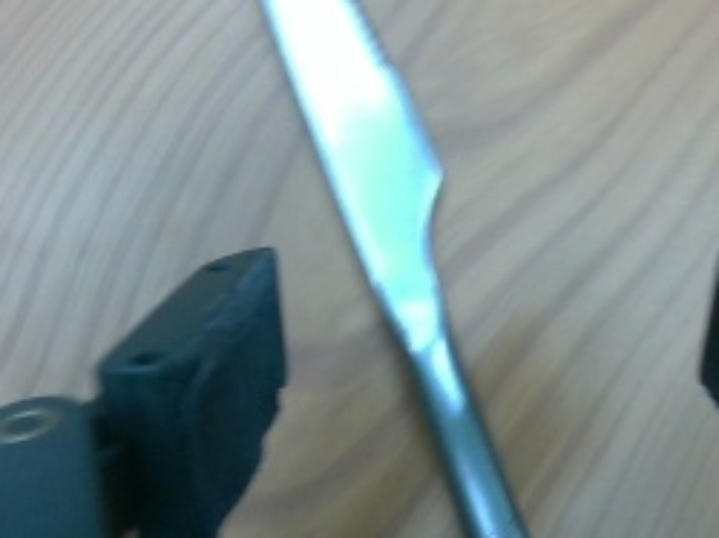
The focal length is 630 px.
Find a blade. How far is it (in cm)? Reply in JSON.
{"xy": [372, 145], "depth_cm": 13.6}
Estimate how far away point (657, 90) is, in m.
0.148
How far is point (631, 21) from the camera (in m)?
0.150
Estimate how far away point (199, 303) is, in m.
0.086
